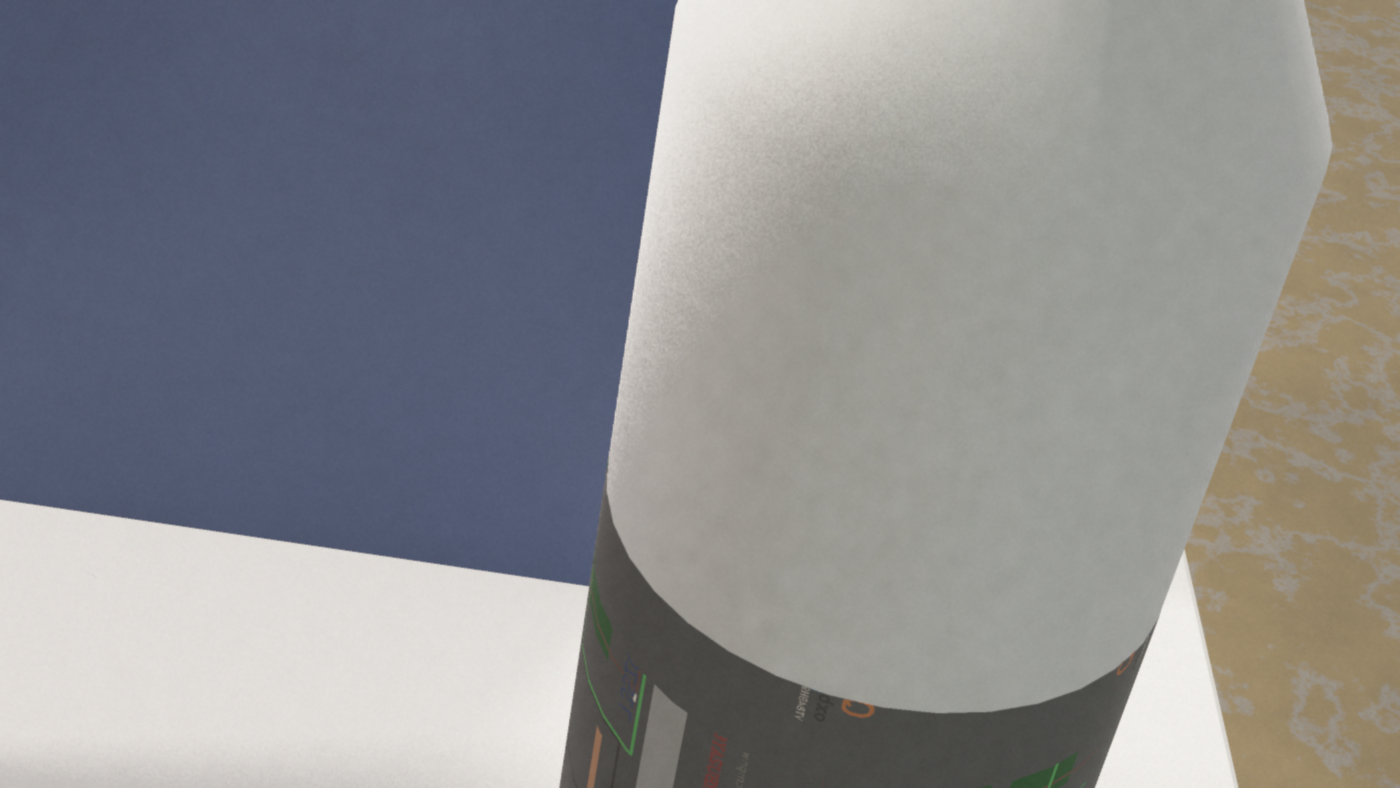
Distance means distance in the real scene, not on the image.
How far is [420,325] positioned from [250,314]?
4.0 centimetres

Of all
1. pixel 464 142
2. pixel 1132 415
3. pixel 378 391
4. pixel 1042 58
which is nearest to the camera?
pixel 1042 58

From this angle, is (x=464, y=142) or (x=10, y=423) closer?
(x=464, y=142)

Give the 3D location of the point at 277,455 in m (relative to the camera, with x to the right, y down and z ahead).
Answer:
(-0.103, 0.015, 0.506)

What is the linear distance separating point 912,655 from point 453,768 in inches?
8.47

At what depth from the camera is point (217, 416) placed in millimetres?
500

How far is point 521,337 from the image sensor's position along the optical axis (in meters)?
0.481

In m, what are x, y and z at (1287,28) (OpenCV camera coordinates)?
(0.071, -0.044, 0.252)

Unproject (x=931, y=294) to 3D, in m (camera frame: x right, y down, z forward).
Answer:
(0.027, -0.012, 0.246)

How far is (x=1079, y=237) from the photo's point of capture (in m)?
0.240

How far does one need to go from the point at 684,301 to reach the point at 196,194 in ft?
0.730

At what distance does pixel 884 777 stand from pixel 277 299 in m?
0.235

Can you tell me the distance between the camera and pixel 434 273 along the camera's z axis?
0.472m

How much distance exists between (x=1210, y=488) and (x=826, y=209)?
181.5 cm

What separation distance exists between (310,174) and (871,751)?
0.223 metres

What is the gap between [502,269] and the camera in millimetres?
470

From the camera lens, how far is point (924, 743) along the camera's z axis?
290mm

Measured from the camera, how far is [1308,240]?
2401mm

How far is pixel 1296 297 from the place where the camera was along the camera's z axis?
2296mm

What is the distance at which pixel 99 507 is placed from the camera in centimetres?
52.0

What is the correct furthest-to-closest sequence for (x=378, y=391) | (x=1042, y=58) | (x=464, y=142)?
(x=378, y=391)
(x=464, y=142)
(x=1042, y=58)

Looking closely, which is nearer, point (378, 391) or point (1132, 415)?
point (1132, 415)
